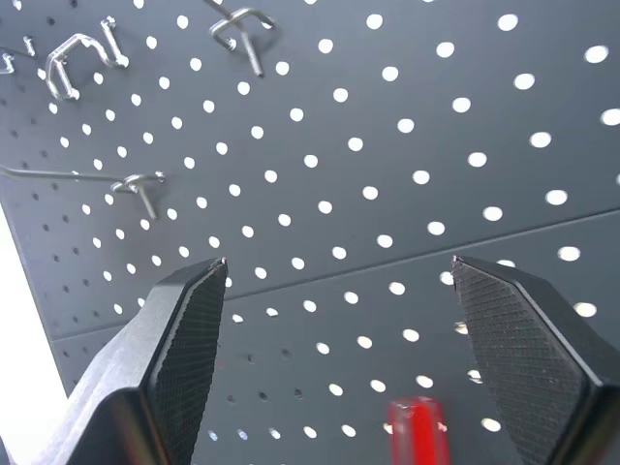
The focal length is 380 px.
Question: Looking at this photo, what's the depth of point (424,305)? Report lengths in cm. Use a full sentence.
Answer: Point (424,305) is at a depth of 17cm.

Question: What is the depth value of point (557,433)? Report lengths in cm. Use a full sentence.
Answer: Along the camera's viewing axis, point (557,433) is 6cm out.

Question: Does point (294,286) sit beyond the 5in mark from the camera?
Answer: Yes.

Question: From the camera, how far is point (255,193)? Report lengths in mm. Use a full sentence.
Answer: Along the camera's viewing axis, point (255,193) is 199mm out.

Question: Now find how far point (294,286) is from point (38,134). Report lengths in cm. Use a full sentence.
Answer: The straight-line distance between point (38,134) and point (294,286) is 22cm.

